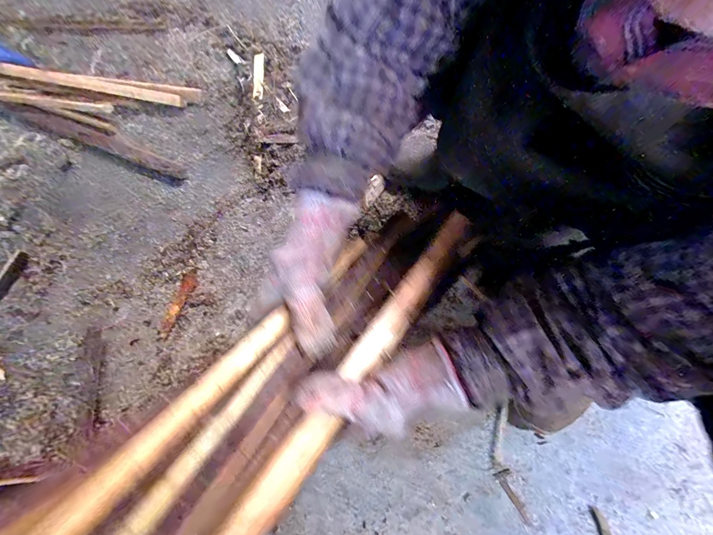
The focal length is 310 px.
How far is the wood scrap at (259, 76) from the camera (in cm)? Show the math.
Edge pixels: (259, 53), (258, 99)
Actual size ≈ 8.0 cm
Size in the image = √((259 - 258)² + (99 - 53)²) = 46 px
Depth = focal length × actual size / size in the image = 310 × 8.0 / 46 = 53.9 cm
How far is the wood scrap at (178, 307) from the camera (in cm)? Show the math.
Edge pixels: (195, 269), (162, 338)
Actual size ≈ 11.1 cm
Size in the image = √((195 - 162)² + (338 - 269)²) = 76 px
Depth = focal length × actual size / size in the image = 310 × 11.1 / 76 = 45.3 cm
